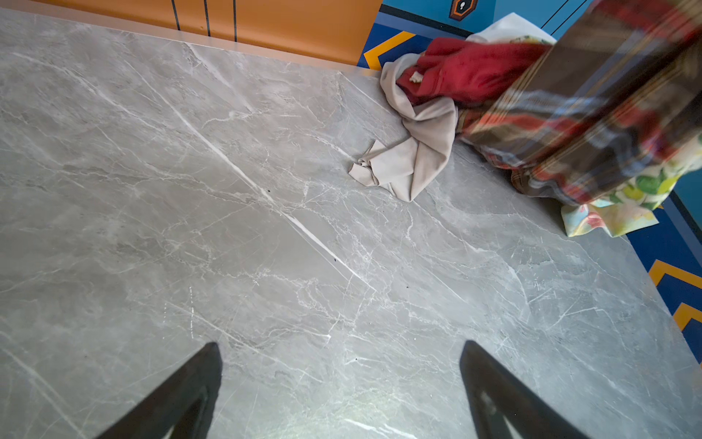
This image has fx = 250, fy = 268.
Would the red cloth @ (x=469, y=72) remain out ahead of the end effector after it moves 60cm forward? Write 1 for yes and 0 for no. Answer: 0
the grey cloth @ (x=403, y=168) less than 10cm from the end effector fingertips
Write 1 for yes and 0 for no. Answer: 0
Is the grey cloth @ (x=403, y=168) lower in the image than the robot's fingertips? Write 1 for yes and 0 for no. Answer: 0
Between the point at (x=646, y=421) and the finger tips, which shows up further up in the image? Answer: the finger tips
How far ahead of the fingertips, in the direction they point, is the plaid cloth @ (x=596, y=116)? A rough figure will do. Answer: ~26cm
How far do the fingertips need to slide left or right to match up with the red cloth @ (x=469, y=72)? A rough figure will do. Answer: right: 17cm
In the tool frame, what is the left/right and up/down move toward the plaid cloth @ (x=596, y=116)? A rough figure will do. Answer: right: 32cm, up: 5cm
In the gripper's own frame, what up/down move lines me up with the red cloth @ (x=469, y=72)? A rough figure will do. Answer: up: 10cm
